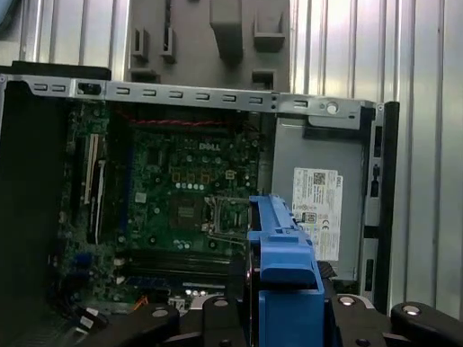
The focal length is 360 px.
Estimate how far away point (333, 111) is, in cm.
29.9
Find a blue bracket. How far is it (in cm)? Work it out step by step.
Location: (290, 295)
Opposite edges: (260, 277), (318, 271)
Size in pixels = √((318 − 260)² + (277 − 271)²) = 58 px
Real size ≈ 2.0 cm
Distance from the camera = focal length × real size ÷ size in pixels = 360 × 2.0 ÷ 58 = 12.4 cm
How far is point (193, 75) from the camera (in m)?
0.460
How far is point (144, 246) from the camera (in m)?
0.441
